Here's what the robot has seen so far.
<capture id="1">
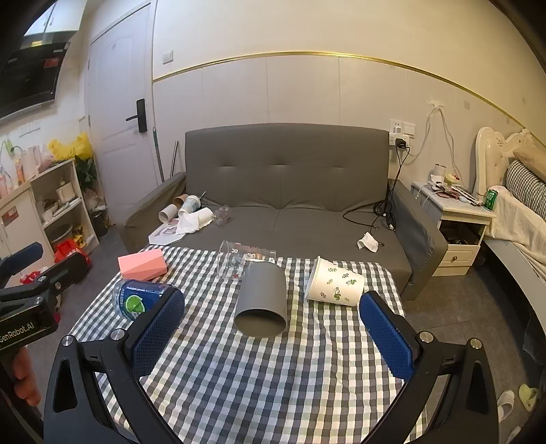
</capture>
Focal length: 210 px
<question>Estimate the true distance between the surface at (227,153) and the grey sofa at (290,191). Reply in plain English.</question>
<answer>They're about 0.403 m apart.</answer>
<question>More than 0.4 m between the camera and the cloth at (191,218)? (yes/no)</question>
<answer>yes</answer>
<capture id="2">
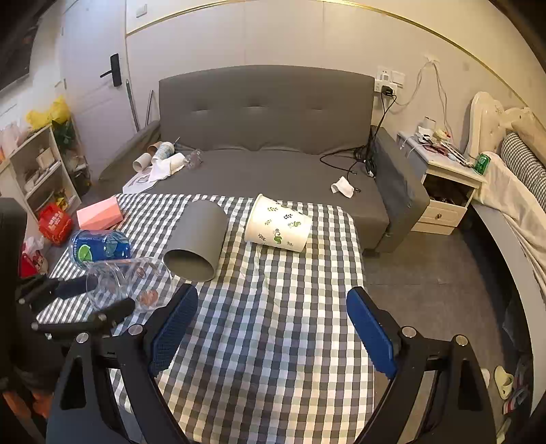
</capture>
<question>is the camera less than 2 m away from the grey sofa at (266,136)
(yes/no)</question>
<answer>yes</answer>
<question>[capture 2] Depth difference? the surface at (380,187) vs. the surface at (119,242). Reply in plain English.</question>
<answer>It's 0.545 m farther away.</answer>
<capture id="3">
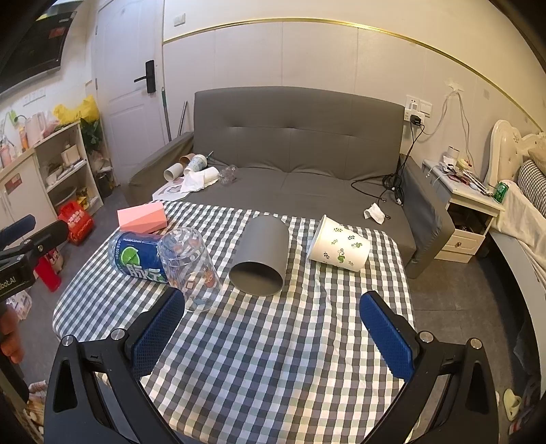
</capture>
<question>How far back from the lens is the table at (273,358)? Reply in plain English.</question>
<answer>Maybe 0.208 m.</answer>
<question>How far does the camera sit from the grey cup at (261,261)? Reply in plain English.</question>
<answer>About 0.239 m.</answer>
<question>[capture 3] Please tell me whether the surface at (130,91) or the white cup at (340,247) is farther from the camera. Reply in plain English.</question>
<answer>It would be the surface at (130,91).</answer>
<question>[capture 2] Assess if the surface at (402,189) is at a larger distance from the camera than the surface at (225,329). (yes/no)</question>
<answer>yes</answer>
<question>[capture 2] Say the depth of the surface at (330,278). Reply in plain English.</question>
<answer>0.278 m, roughly.</answer>
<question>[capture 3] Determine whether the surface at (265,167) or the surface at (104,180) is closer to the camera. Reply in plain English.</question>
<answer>The surface at (265,167).</answer>
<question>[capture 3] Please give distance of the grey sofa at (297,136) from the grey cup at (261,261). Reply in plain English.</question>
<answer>Looks like 0.908 m.</answer>
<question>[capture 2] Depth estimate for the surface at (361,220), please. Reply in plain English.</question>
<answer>Approximately 0.691 m.</answer>
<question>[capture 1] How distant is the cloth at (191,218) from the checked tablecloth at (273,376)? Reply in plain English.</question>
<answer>Somewhere around 0.864 m.</answer>
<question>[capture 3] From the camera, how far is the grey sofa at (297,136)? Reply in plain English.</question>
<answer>Estimated at 0.985 m.</answer>
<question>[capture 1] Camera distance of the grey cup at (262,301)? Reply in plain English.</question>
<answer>That's 0.254 m.</answer>
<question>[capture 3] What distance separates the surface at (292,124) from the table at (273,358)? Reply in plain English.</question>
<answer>It comes to 1.014 m.</answer>
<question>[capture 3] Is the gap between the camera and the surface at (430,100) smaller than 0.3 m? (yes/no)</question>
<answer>no</answer>
